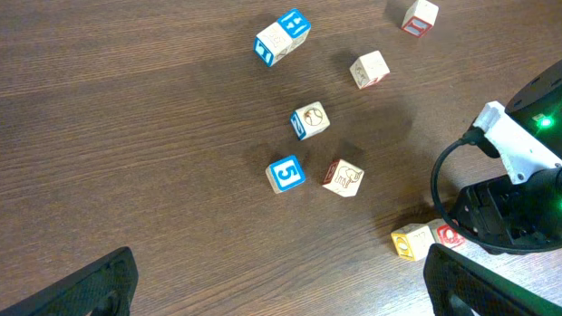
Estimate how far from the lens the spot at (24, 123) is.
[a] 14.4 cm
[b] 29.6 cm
[b] 29.6 cm
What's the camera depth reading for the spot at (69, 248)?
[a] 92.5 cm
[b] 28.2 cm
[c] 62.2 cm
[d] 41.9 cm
[b] 28.2 cm
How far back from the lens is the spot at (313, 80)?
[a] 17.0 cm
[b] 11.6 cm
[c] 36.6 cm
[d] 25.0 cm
[c] 36.6 cm
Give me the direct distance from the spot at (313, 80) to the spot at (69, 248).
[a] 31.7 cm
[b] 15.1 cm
[a] 31.7 cm
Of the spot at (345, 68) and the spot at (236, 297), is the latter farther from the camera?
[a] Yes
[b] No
[b] No
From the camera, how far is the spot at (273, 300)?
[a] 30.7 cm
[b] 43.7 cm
[a] 30.7 cm
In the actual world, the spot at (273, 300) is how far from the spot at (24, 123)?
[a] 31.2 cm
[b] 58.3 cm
[a] 31.2 cm
